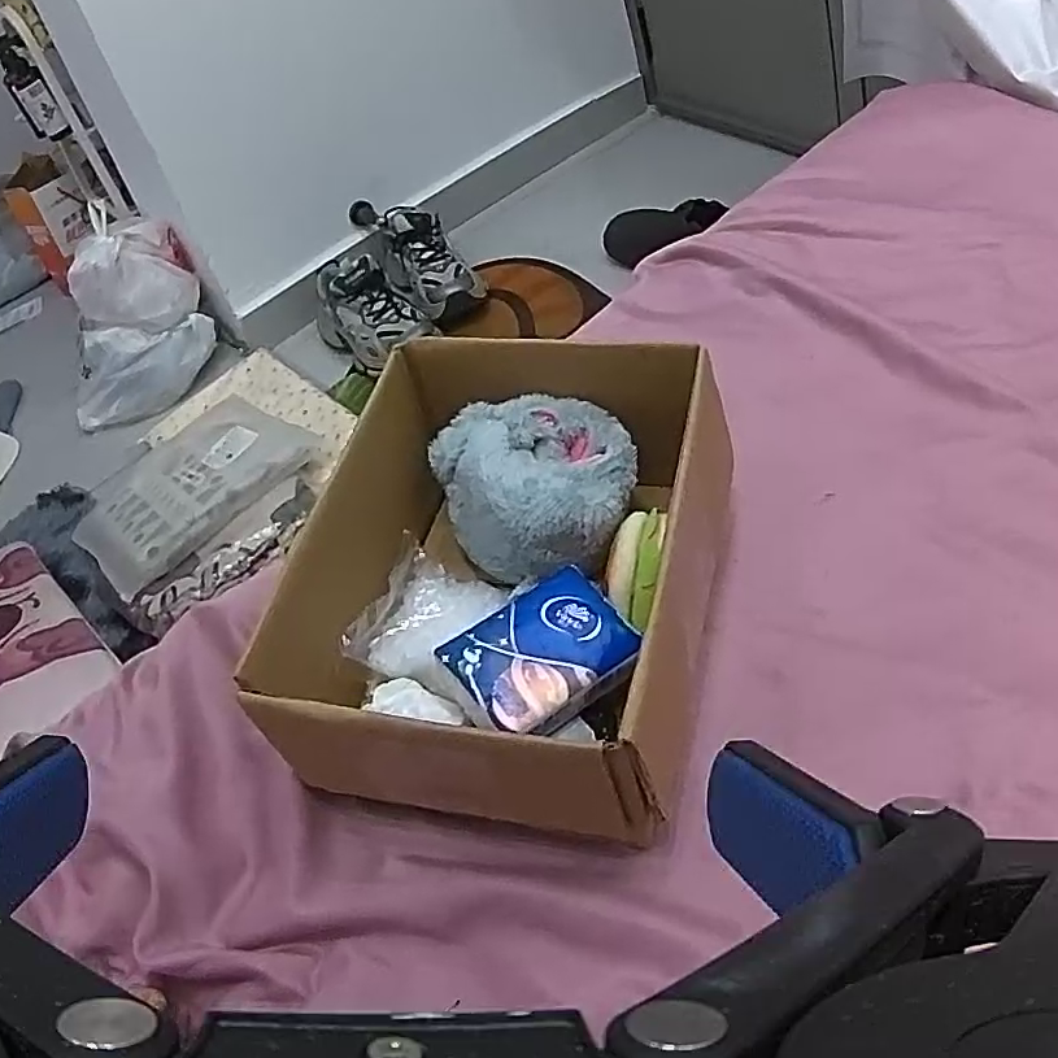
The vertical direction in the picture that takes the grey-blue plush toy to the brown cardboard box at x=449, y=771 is down.
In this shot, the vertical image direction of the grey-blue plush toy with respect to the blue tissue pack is up.
